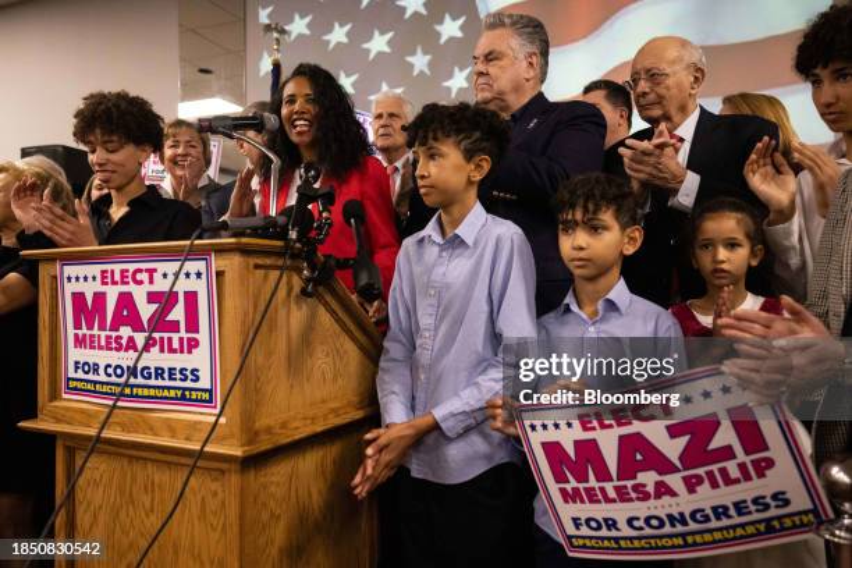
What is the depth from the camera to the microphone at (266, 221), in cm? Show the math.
Edges: (204, 232), (313, 213)
True span across the line of sight ≈ 20.4 cm
Span in pixels = √((313 − 204)² + (232 − 213)²) = 111 px
Focal length ≈ 630 px
Distance = focal length × true span / span in pixels = 630 × 20.4 / 111 = 115.8 cm
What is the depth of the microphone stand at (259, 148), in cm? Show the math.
Edges: (244, 131), (244, 217)
True span across the line of sight ≈ 17.9 cm
Span in pixels = 217 − 131 = 86 px
Distance = focal length × true span / span in pixels = 630 × 17.9 / 86 = 131.1 cm
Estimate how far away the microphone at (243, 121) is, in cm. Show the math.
Edges: (197, 123), (278, 121)
True span across the line of sight ≈ 17.1 cm
Span in pixels = √((278 − 197)² + (123 − 121)²) = 81 px
Distance = focal length × true span / span in pixels = 630 × 17.1 / 81 = 133.0 cm
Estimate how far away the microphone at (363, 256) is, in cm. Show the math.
Edges: (354, 199), (371, 304)
True span across the line of sight ≈ 20.0 cm
Span in pixels = √((371 − 354)² + (304 − 199)²) = 106 px
Distance = focal length × true span / span in pixels = 630 × 20.0 / 106 = 118.9 cm
